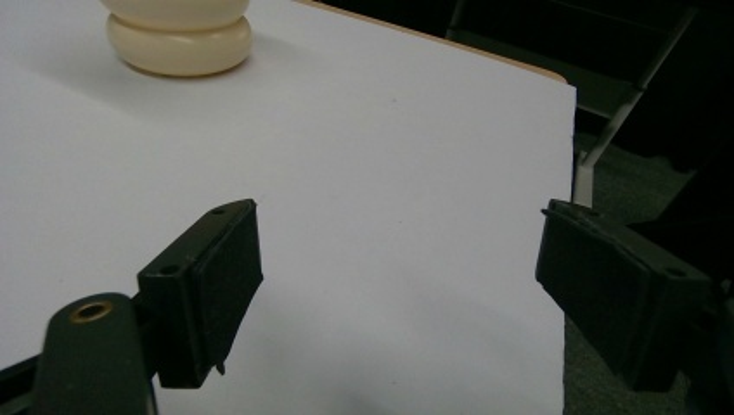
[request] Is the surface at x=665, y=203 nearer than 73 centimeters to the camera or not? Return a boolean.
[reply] False
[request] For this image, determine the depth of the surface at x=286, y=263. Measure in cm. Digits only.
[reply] 16.7
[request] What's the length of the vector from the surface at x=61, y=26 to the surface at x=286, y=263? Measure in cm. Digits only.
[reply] 32.1
